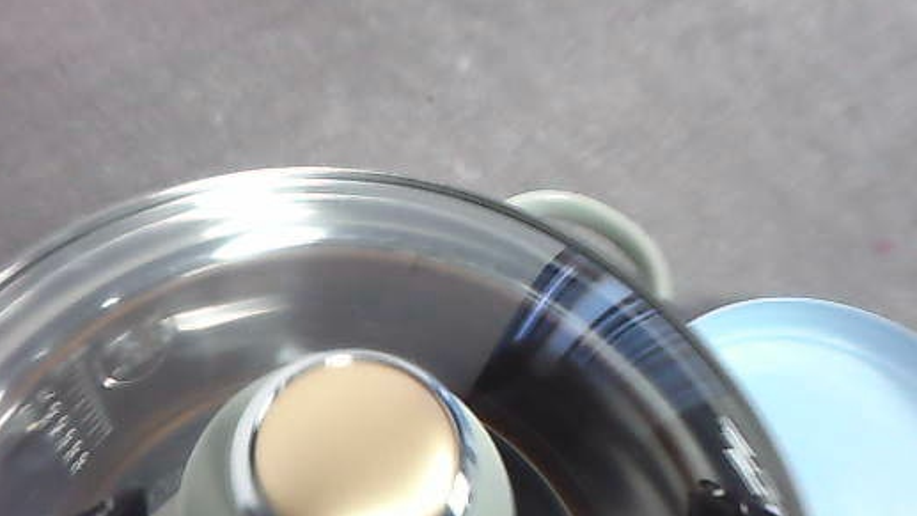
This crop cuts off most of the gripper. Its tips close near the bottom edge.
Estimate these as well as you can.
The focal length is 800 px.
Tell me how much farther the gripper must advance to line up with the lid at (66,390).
8.9 centimetres from the fingertips.
